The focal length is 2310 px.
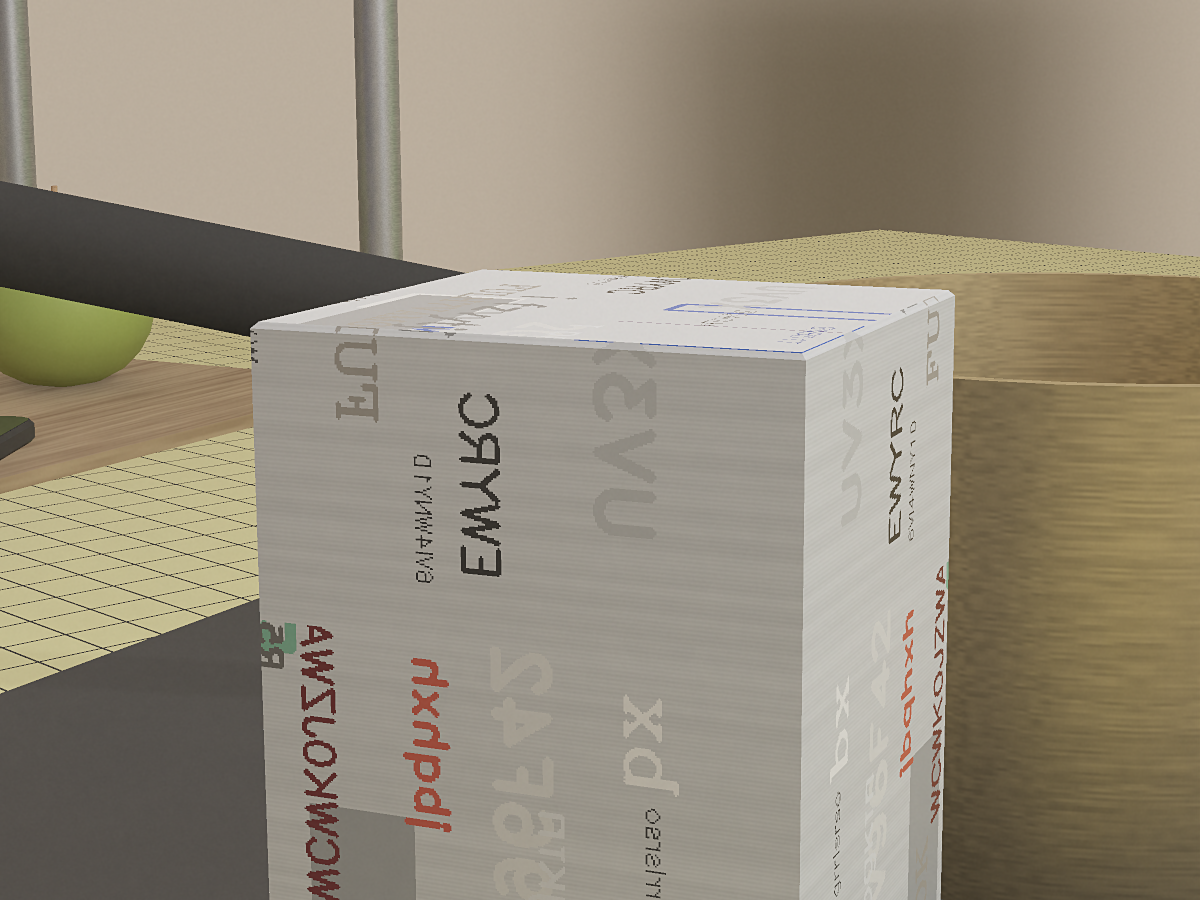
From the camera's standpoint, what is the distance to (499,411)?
278 millimetres

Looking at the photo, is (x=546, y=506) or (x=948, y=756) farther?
(x=948, y=756)

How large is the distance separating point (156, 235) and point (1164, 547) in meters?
0.215

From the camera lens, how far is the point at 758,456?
0.872 feet

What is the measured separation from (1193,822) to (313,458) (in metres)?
0.188

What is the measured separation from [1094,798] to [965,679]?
1.18 inches

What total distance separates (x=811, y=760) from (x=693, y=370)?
0.160ft

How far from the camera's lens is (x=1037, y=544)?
1.290ft

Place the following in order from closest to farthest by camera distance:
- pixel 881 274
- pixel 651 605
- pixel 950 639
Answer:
1. pixel 651 605
2. pixel 950 639
3. pixel 881 274

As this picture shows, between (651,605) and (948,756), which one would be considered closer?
(651,605)

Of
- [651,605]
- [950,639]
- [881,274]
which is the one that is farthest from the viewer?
[881,274]

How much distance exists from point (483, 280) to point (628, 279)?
2.1 cm

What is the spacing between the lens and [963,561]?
39.9cm

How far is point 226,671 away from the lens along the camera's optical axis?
559mm

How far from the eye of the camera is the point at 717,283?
0.328m

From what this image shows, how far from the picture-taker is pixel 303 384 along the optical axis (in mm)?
289

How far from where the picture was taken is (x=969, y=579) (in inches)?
15.71

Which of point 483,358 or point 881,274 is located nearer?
point 483,358

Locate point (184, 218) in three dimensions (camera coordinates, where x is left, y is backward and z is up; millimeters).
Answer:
(87, -484, 49)

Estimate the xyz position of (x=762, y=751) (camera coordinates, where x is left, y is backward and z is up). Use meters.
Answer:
(-0.019, -0.272, -0.036)

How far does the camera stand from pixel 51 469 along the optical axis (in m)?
0.789

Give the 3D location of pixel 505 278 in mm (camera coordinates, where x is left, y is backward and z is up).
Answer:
(14, -336, 25)
